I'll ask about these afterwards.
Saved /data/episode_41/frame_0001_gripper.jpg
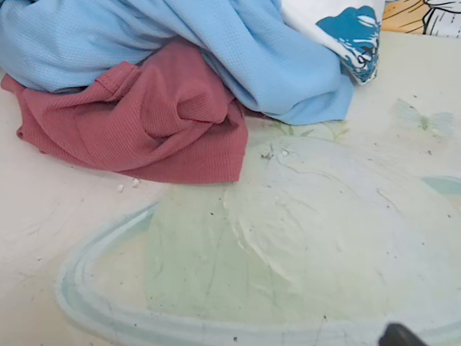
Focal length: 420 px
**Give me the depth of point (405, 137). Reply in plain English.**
I'd say 33.0 centimeters.

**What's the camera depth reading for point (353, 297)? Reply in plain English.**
Point (353, 297) sits about 24.0 centimeters away.

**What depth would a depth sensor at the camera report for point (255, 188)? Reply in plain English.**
Its depth is about 27.8 centimeters.

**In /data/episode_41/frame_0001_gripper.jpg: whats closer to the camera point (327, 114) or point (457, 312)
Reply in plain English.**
Point (457, 312).

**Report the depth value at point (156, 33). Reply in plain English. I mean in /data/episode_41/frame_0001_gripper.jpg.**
24.6 centimeters, roughly.

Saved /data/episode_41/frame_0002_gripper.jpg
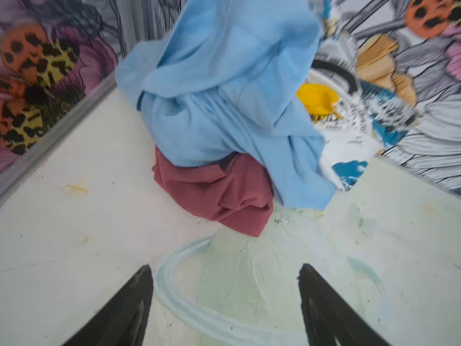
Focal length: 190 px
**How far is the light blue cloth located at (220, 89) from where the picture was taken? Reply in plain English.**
Looks like 16.9 centimeters.

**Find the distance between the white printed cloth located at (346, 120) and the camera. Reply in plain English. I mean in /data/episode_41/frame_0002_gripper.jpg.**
The depth is 20.5 centimeters.

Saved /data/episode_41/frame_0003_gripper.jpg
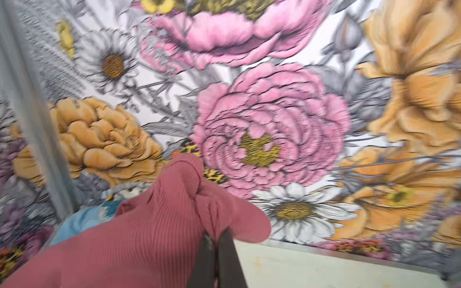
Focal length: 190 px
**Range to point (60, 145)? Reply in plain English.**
Somewhere near 46.3 centimeters.

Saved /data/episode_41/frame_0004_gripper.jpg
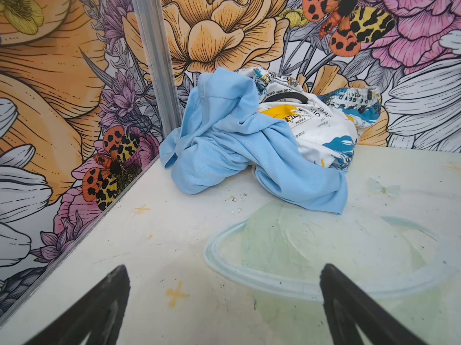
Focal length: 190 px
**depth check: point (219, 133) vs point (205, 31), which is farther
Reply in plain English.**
Point (205, 31) sits farther back.

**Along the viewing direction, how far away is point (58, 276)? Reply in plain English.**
22.4 centimeters from the camera.

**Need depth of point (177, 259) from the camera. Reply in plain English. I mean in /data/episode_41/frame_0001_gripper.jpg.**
The camera is 23.8 centimeters from point (177, 259).

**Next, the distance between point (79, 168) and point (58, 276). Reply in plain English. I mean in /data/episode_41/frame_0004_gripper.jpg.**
Roughly 14.8 centimeters.

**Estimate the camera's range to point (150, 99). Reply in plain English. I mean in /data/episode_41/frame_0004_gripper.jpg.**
It's about 43.8 centimeters away.

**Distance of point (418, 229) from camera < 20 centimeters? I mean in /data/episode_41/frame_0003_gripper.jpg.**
Nope.

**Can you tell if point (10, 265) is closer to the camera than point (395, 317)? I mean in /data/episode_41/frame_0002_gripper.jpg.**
Yep.

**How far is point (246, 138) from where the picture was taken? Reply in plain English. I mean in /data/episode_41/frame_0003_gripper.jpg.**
Depth: 44.1 centimeters.

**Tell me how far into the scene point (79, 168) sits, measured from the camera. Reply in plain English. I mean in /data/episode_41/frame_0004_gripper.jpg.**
Roughly 30.1 centimeters.

